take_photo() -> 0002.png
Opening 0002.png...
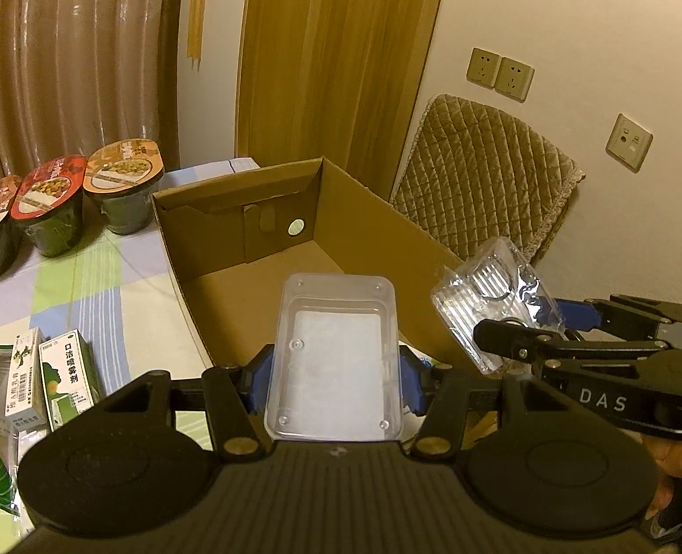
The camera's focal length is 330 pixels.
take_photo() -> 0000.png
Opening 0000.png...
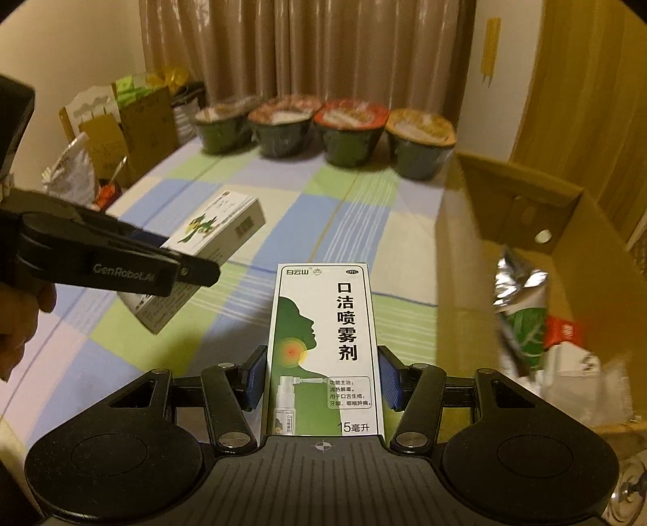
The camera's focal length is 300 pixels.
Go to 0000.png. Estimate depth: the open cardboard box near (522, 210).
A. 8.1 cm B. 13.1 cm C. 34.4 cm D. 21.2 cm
C

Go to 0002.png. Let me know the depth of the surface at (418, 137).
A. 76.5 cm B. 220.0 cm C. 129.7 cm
A

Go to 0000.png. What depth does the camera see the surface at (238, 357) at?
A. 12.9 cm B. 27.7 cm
B

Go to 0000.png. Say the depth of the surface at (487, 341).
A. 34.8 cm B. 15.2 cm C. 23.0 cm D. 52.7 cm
B

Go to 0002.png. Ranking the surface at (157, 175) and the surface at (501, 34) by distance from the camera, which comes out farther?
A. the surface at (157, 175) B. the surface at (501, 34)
B

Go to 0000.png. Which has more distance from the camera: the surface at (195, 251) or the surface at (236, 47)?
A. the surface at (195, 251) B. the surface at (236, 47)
B

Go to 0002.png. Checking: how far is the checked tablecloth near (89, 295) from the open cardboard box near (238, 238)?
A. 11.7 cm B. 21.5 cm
B

